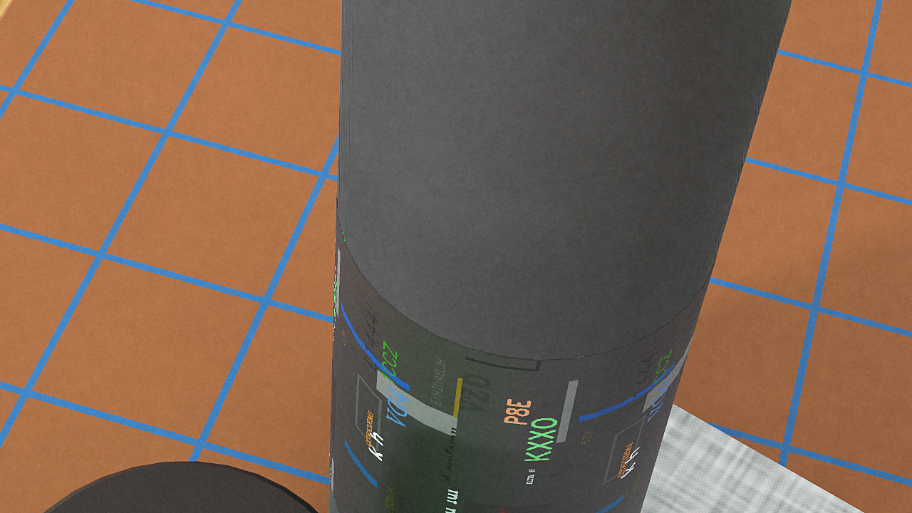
Query: Please estimate how far point column 337, row 286 lies from point column 390, row 458. Use cm.
Result: ~4.5 centimeters
Query: Tell me the distance from the camera to point column 566, row 401. Use cm.
Result: ~39.6 centimeters
Query: For this image, determine the depth of point column 551, row 373. Use cm.
Result: ~38.6 centimeters
Query: What depth would a depth sensor at the camera report for point column 390, row 458? Use cm.
Result: ~43.3 centimeters
Query: camera to point column 93, row 90 distance pls
Use cm.
Result: ~63.0 centimeters
